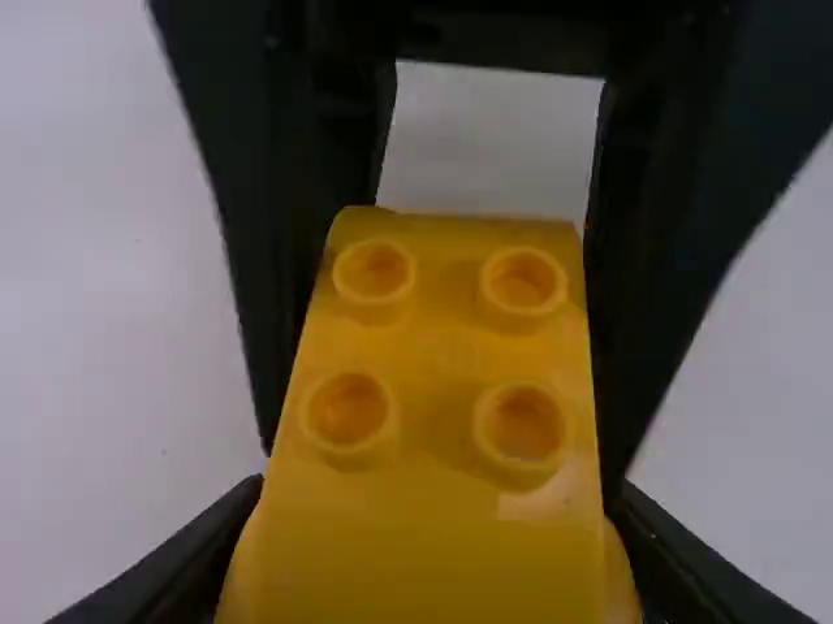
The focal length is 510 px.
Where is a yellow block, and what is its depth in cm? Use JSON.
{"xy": [432, 494], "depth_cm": 5.0}
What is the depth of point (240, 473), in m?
0.108
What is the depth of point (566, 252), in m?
0.063
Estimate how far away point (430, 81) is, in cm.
17.3
